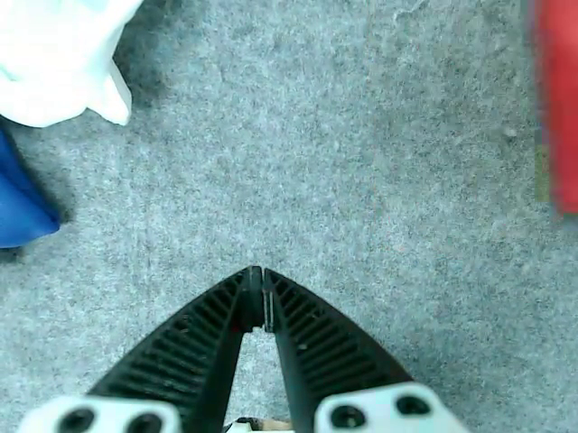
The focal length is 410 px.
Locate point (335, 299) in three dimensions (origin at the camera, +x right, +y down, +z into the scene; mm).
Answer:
(32, 48, 227)

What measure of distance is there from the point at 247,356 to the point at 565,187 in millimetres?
192

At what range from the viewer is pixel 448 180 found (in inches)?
8.37

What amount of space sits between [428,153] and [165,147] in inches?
5.28

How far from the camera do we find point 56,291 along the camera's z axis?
0.757ft

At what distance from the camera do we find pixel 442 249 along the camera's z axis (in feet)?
0.725

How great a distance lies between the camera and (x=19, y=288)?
231mm

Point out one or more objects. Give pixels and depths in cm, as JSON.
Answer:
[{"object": "blue shirt", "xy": [23, 203], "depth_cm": 19.6}, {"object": "white shirt", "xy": [54, 54], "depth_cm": 18.2}]

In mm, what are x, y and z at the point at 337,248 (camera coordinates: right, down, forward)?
(32, 20, 221)

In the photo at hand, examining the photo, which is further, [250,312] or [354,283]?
[354,283]

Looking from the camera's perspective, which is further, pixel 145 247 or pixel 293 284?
pixel 145 247

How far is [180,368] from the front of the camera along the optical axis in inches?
3.47

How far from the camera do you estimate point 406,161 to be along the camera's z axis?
211 millimetres

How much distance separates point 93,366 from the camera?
241mm

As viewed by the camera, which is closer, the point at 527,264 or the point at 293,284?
the point at 293,284

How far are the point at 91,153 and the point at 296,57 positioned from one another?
115 millimetres

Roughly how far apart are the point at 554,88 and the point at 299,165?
128 millimetres

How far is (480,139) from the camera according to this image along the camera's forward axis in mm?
207
